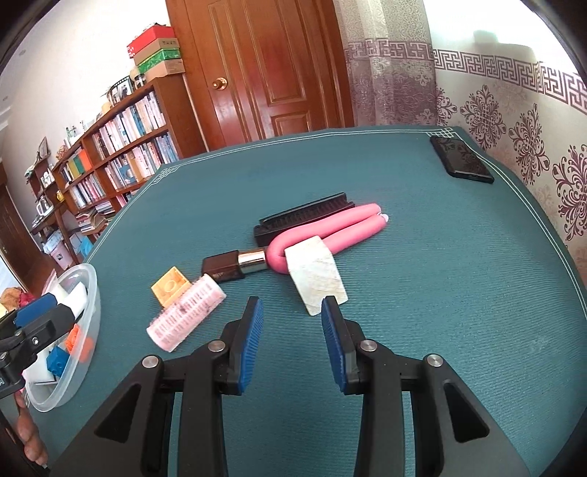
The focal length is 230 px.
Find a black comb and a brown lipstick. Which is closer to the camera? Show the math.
Black comb: pixel (304, 215), depth: about 21.3 cm
Brown lipstick: pixel (235, 263), depth: about 18.5 cm
Comparison: 18.5 < 21.3
Closer to the camera: brown lipstick
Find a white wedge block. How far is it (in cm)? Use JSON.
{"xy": [316, 274], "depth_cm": 14.6}
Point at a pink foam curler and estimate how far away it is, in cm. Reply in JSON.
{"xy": [330, 230], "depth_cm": 19.0}
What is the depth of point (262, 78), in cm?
86.3
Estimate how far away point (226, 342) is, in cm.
8.1
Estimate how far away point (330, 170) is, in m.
0.303
